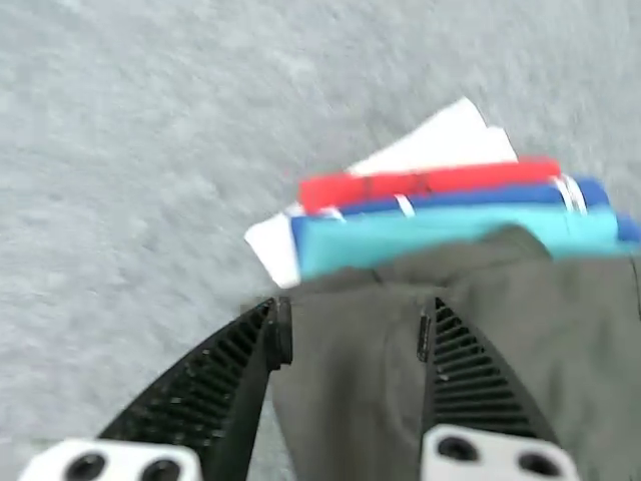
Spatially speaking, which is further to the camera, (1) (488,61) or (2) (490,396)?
(1) (488,61)

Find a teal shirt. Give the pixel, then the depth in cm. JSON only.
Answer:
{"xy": [401, 244], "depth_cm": 21.4}

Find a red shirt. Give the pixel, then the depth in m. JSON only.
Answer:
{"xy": [430, 183], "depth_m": 0.247}

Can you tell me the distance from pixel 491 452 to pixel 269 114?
24.2 cm

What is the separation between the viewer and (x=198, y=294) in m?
0.250

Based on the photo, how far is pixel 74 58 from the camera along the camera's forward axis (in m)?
0.269

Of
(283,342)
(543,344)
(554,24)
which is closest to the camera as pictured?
(283,342)

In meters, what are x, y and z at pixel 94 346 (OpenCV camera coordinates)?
(-0.109, 0.057, 0.235)

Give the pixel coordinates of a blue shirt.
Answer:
[455,199]

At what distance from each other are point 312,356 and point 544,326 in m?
0.090

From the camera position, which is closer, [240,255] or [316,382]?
[316,382]

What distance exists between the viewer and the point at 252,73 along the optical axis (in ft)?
0.946

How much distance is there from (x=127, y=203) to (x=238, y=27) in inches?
5.30

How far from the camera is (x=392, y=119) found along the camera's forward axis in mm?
299

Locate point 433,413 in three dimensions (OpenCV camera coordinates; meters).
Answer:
(0.024, 0.035, 0.089)

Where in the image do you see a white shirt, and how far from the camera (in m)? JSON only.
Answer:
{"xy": [453, 135], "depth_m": 0.277}

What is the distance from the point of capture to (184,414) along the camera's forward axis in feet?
0.275

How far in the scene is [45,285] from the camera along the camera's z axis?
0.778 feet

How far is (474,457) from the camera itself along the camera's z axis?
0.078 m

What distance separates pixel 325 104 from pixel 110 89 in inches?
5.08

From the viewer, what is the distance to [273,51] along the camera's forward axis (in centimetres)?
29.5
